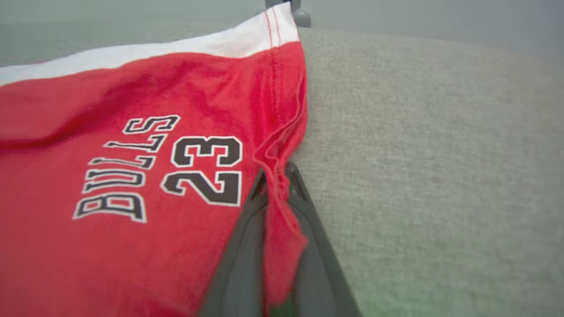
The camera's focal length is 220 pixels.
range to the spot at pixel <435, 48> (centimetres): 16.0
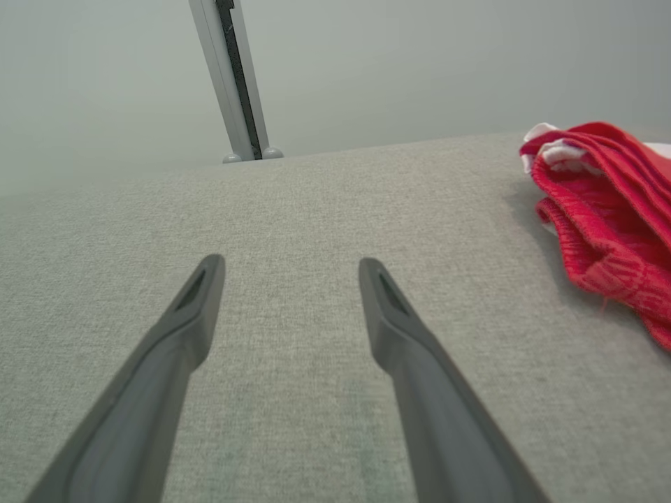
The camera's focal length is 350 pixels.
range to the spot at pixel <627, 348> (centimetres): 15.3
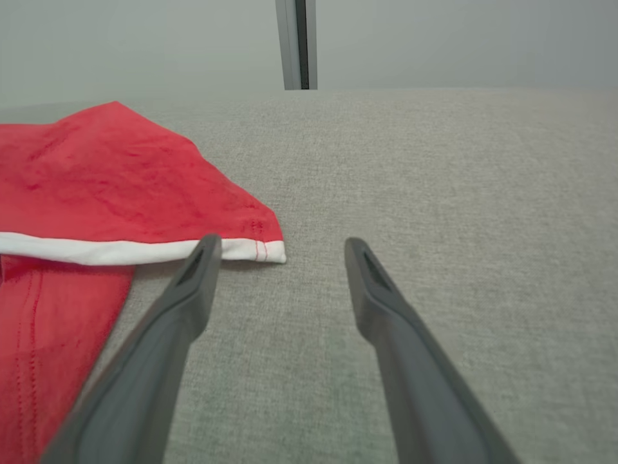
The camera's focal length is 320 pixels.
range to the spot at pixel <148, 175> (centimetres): 16.6
